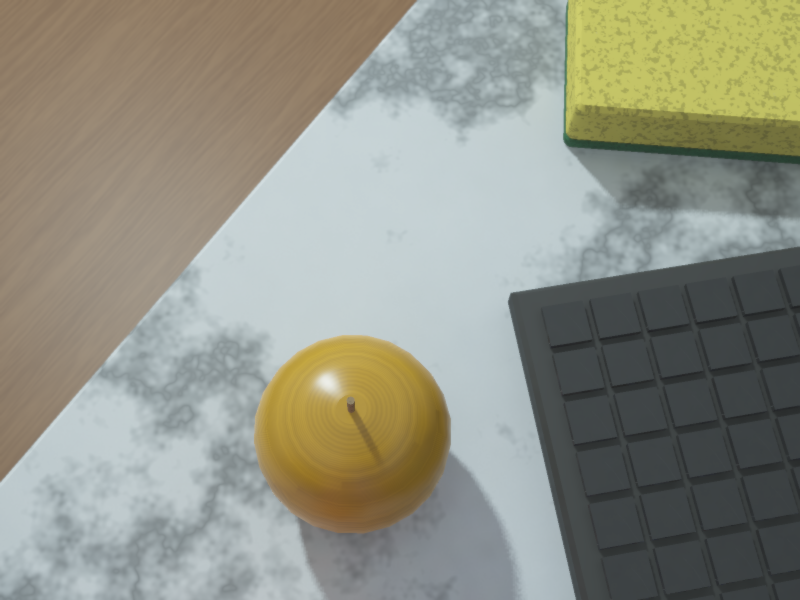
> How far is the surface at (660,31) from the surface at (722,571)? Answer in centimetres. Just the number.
21.3
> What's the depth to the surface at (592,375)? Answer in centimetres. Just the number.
40.3
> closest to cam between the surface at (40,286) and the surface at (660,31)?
surface at (660,31)
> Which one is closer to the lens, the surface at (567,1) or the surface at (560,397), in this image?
surface at (560,397)
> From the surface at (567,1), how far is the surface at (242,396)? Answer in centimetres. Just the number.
22.4
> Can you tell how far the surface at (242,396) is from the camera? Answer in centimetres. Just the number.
41.4
